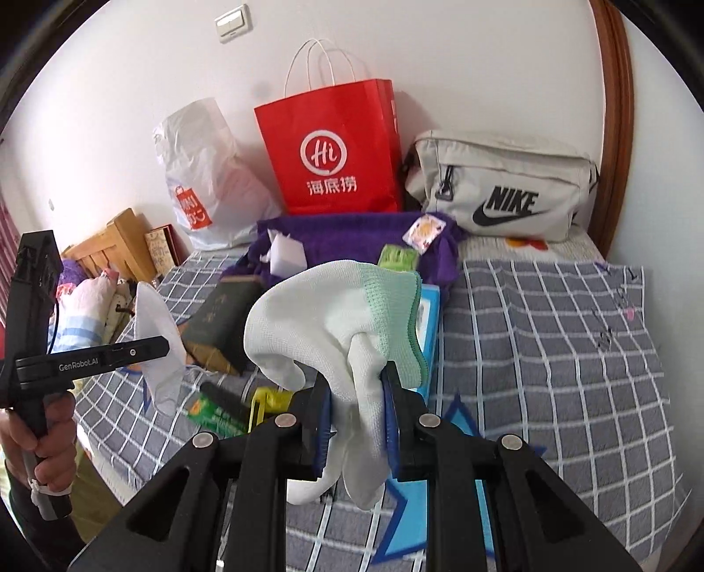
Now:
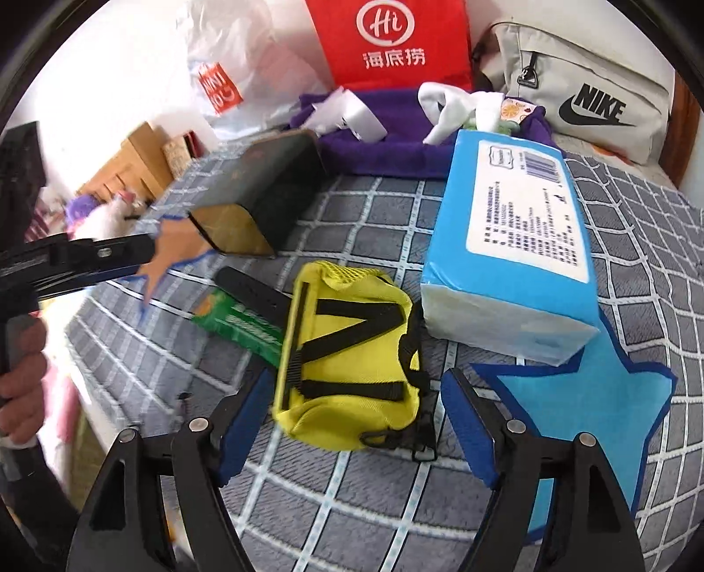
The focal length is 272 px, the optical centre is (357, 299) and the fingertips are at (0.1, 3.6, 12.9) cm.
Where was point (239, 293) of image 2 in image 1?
[217, 400]
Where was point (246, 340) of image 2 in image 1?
[224, 431]
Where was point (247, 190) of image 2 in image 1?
[219, 333]
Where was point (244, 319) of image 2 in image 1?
[222, 419]
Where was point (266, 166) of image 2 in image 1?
[229, 314]
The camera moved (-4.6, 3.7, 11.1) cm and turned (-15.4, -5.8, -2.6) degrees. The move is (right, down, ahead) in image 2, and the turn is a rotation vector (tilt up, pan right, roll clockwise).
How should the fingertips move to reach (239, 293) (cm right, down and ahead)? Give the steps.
Same point in image 1: (217, 400)
Lens distortion: too large to triangulate
Estimated depth: about 18.8 cm
Right of the camera: about -8.8 cm
Down from the camera: about -0.5 cm
From the fingertips = (right, down, depth) - fingertips = (-8.8, -0.5, 18.8) - (0.1, 3.6, 12.9) = (-8.9, -4.1, 5.9) cm
Between the fingers? no
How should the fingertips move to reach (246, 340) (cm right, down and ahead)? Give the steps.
Same point in image 1: (224, 431)
Lens distortion: too large to triangulate
Estimated depth: about 16.9 cm
Right of the camera: about -7.4 cm
Down from the camera: about 2.7 cm
From the fingertips = (right, down, depth) - fingertips = (-7.4, 2.7, 16.9) - (0.1, 3.6, 12.9) = (-7.5, -0.9, 4.0) cm
Between the fingers? no
